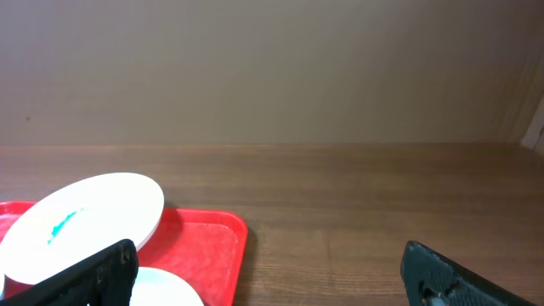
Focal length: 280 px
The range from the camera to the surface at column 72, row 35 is 0.54 m.
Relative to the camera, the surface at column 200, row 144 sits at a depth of 0.63 m.
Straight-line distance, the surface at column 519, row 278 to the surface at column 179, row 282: 0.36 m.
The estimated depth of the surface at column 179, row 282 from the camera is 0.27 m.
